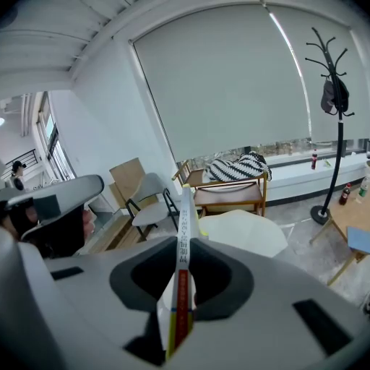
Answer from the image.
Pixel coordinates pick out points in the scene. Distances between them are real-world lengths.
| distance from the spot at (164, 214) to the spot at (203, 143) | 0.909 m |
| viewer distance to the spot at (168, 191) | 1.143 m |
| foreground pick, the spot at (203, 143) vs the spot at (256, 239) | the spot at (256, 239) |
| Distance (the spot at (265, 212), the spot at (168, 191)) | 1.209 m |
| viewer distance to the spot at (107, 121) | 1.160 m |
